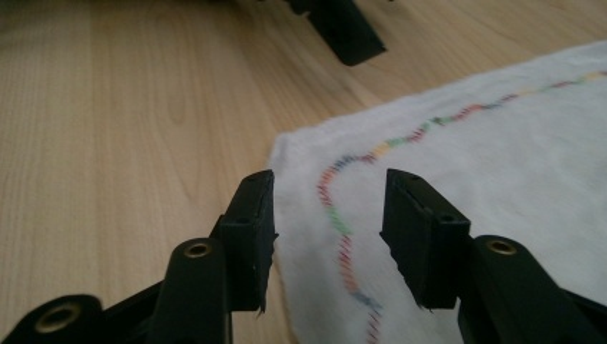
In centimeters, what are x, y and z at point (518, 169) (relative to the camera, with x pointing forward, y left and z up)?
(15.8, -11.0, 0.1)

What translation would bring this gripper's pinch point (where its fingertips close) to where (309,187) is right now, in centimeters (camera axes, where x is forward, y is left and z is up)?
(3.8, 0.5, -0.1)

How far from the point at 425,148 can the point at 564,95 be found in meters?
0.10

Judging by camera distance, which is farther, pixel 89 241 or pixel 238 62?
pixel 238 62

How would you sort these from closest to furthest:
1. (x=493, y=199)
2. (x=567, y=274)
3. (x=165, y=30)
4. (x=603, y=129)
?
(x=567, y=274) < (x=493, y=199) < (x=603, y=129) < (x=165, y=30)

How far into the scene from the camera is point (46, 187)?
0.482ft

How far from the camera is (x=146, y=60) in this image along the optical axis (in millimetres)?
196

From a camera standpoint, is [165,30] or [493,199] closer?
[493,199]

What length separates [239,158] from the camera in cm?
15.8

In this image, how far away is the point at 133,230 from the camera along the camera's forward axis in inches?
5.39

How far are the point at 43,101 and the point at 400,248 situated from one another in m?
0.21

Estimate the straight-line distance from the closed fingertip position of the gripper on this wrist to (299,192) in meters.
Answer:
0.04

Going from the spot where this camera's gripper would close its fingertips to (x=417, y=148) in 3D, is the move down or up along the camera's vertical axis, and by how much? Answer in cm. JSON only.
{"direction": "up", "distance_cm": 1.9}

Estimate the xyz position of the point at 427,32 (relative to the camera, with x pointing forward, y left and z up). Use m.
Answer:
(0.217, -0.087, 0.098)

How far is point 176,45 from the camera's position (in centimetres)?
20.4

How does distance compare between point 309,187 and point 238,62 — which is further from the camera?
point 238,62

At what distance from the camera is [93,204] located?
0.14 metres

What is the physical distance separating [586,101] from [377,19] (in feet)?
0.46

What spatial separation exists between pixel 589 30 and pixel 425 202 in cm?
25.2

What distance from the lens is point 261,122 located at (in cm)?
17.1

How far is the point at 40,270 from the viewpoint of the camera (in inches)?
5.00

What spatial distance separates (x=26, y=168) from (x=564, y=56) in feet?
1.06

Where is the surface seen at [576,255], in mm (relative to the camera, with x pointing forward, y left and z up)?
(132, -117, -36)

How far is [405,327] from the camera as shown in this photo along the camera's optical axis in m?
0.12

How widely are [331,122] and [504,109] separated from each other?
102 millimetres

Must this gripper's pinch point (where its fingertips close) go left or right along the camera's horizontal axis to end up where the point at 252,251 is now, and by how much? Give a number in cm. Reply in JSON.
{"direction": "left", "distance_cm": 2.0}

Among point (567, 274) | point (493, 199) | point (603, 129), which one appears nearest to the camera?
point (567, 274)
